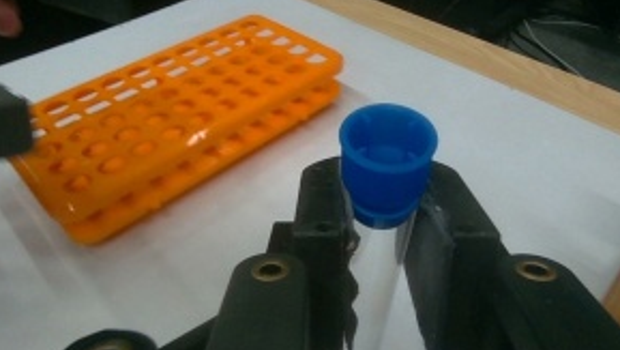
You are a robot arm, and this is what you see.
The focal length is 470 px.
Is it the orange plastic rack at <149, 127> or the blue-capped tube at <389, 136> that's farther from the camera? orange plastic rack
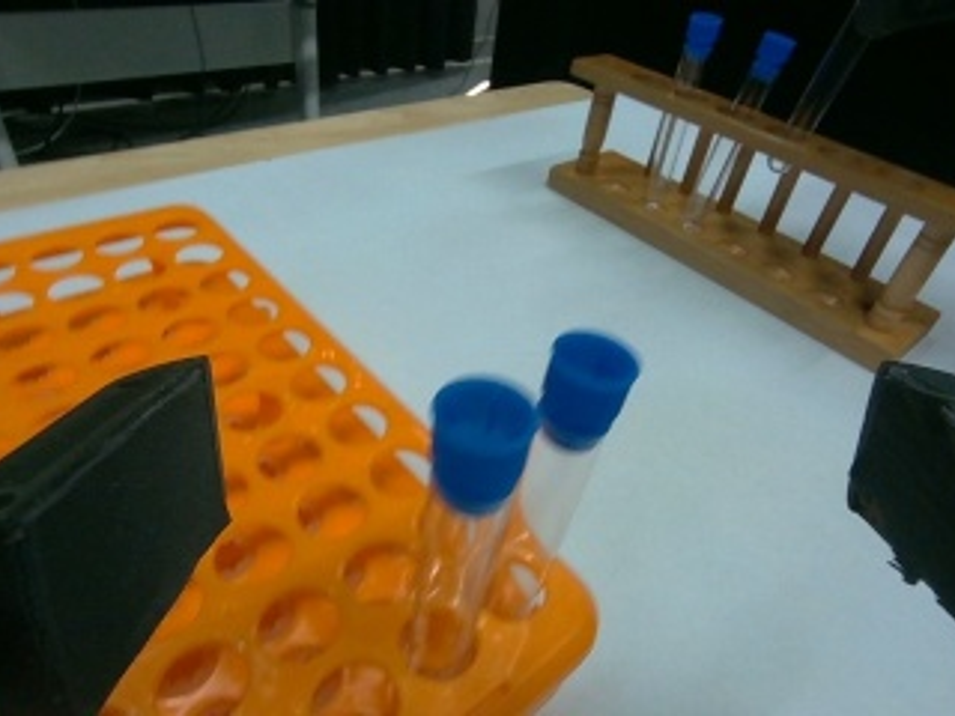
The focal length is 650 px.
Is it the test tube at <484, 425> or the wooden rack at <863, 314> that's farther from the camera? wooden rack
